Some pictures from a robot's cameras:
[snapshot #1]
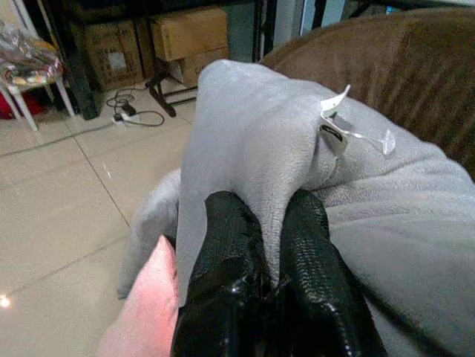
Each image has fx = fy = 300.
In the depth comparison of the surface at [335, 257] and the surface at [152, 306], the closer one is the surface at [335, 257].
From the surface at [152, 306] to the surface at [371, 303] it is 0.571 m.
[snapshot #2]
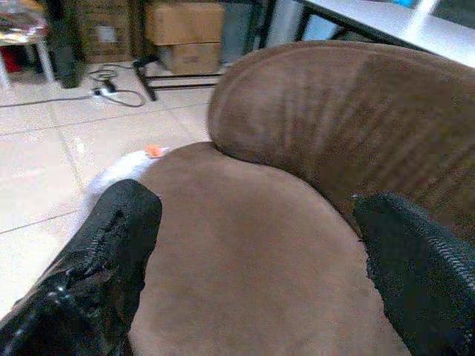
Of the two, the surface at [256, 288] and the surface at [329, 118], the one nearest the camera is the surface at [256, 288].
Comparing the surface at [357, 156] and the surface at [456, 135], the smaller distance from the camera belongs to the surface at [456, 135].
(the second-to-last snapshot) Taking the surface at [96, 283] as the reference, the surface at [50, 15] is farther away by 0.404 m.
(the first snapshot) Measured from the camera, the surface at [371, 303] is 0.064 m away.
